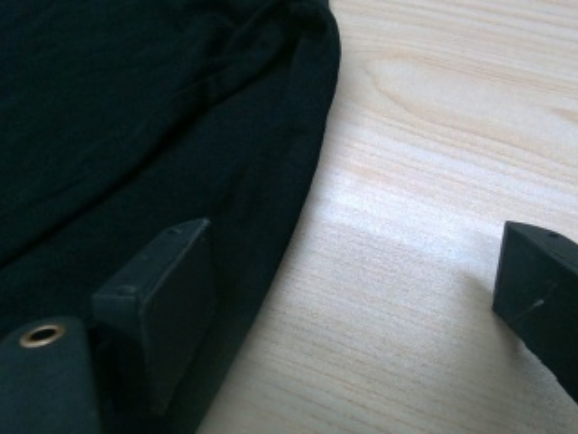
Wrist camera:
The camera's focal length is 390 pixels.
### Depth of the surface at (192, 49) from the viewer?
14.8 cm

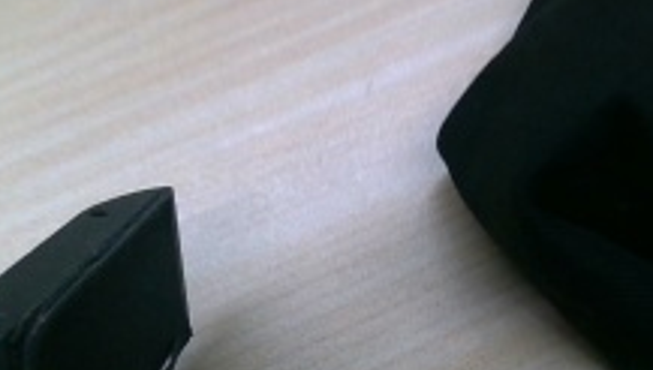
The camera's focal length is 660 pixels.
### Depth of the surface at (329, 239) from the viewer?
11.6 cm

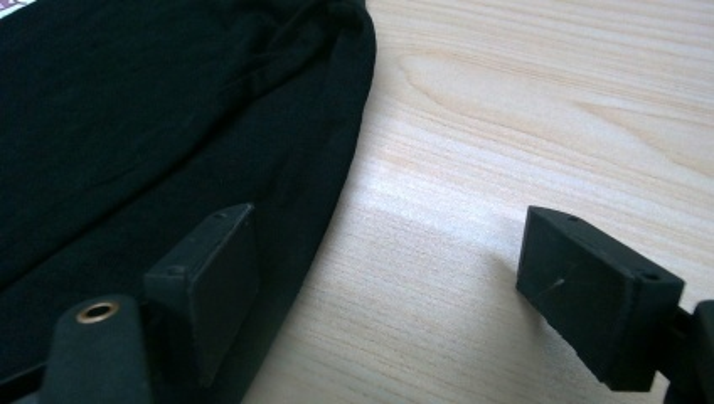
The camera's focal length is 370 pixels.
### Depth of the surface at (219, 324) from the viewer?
6.8 cm

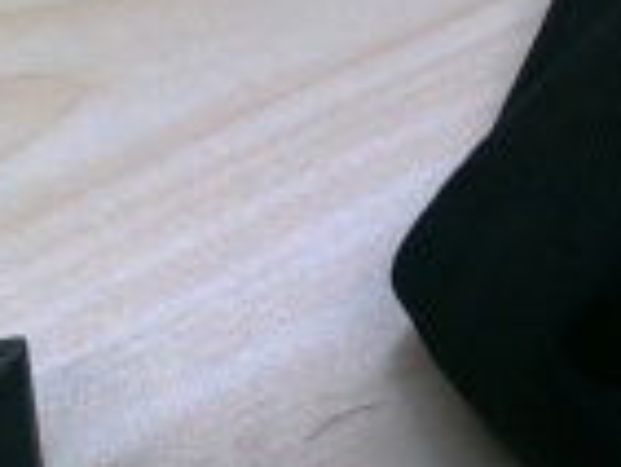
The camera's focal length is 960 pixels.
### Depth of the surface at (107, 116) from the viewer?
13.3 cm

